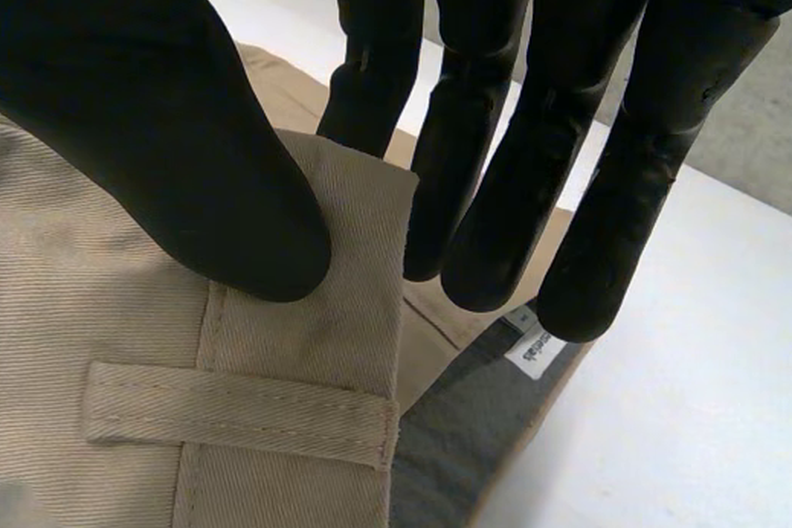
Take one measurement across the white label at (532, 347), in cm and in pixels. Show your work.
Actual size ≈ 1.7 cm
Edges: (520, 338), (550, 362)
Size in the image = sqrt((550 - 520)^2 + (362 - 338)^2) = 38 px
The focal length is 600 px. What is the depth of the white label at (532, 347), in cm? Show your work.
Distance = focal length * actual size / size in the image = 600 * 1.7 / 38 = 26.8 cm
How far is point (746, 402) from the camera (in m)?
0.291
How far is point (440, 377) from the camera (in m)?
0.235
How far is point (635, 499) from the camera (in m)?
0.219
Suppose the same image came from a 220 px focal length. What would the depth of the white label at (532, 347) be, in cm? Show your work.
Distance = focal length * actual size / size in the image = 220 * 1.7 / 38 = 9.8 cm
